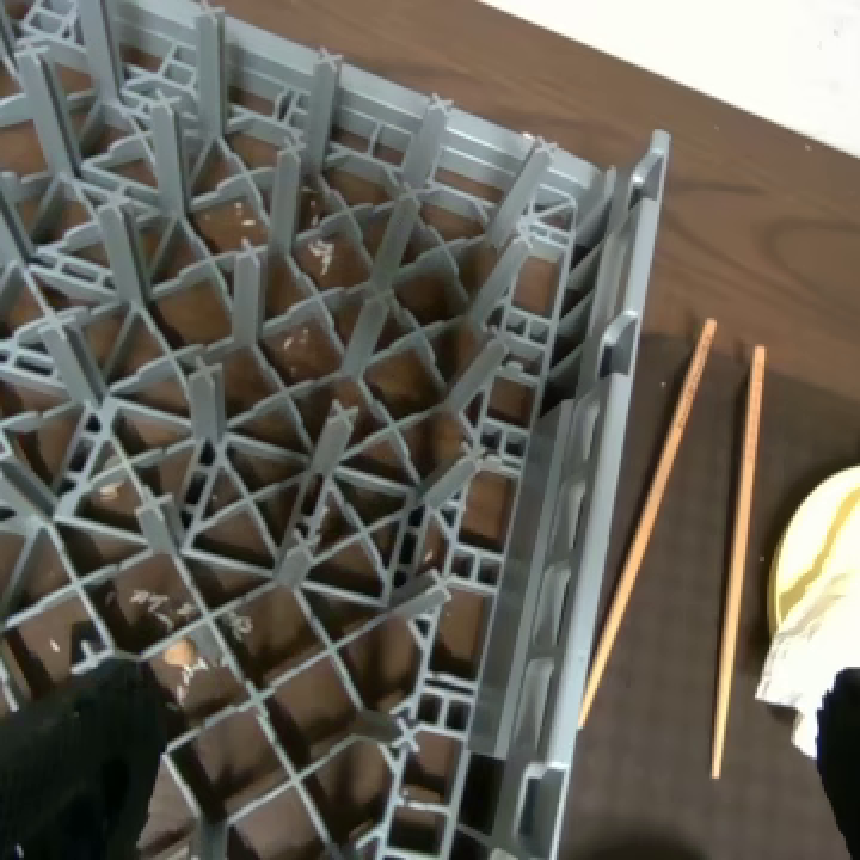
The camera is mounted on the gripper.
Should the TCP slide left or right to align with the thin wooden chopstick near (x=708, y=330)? right
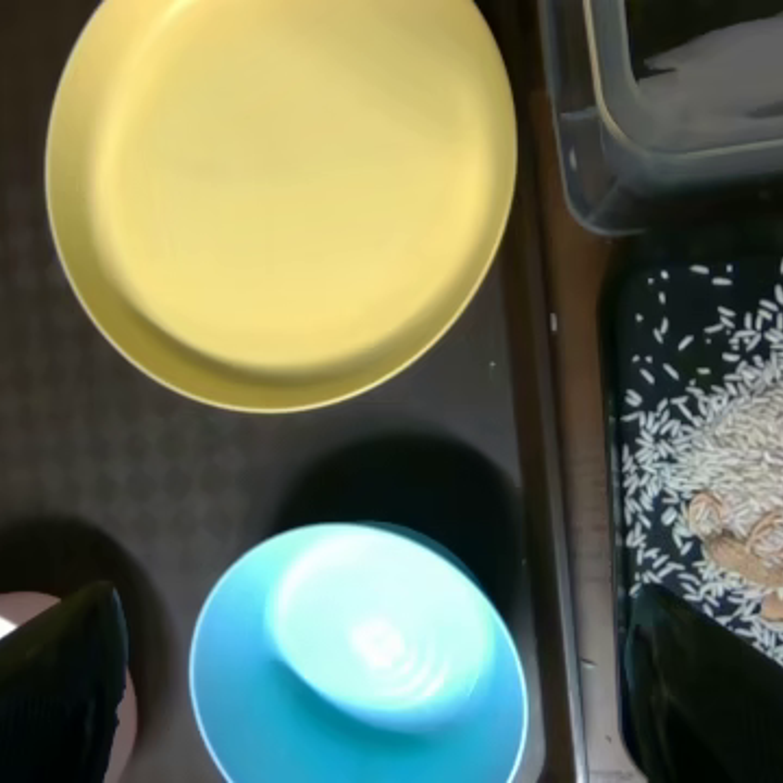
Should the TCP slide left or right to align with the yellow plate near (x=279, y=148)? left
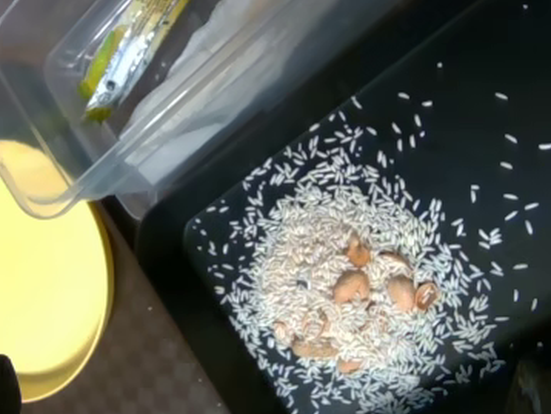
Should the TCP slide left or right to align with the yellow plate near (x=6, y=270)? left
